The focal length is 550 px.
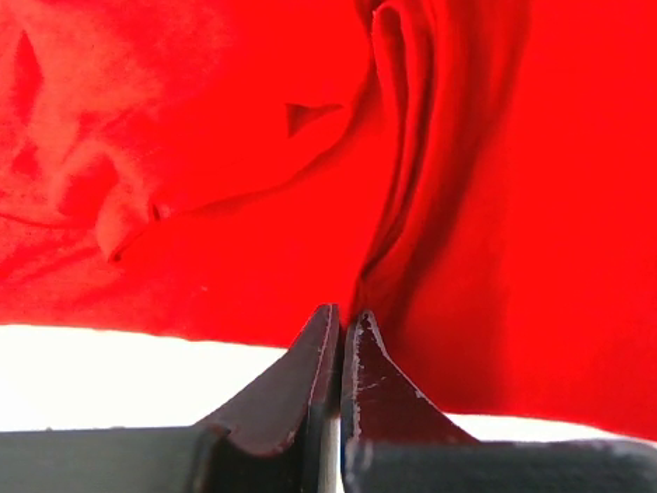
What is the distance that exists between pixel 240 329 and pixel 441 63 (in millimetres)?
122

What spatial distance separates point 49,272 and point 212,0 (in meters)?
0.140

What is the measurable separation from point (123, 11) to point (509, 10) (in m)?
0.161

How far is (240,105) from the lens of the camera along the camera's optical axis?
0.207 m

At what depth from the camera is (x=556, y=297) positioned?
6.33 inches

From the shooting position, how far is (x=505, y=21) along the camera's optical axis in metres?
0.167

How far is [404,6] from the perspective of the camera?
0.579ft

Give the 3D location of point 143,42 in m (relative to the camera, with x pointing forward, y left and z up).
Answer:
(0.228, 0.075, 0.084)

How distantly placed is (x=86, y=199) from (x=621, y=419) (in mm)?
218

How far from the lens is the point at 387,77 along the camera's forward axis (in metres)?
0.182

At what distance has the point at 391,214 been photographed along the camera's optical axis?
179 millimetres

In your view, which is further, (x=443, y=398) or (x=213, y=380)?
(x=213, y=380)

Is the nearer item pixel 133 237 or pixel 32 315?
pixel 133 237

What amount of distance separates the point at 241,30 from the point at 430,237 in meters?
0.109

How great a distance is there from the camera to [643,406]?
14.9 cm

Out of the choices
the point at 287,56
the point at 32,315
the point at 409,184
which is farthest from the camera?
the point at 32,315

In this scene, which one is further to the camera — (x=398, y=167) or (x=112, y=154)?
(x=112, y=154)

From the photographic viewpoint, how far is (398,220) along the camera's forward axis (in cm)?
17.7

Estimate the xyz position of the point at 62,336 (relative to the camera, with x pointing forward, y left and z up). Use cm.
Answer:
(28.3, 13.1, -4.5)

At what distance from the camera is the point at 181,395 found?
24.7 centimetres

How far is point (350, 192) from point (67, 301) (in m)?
0.142

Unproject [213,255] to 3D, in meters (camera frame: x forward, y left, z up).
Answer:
(0.221, 0.045, -0.003)

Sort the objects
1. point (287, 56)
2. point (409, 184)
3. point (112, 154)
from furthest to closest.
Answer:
point (112, 154) > point (287, 56) > point (409, 184)
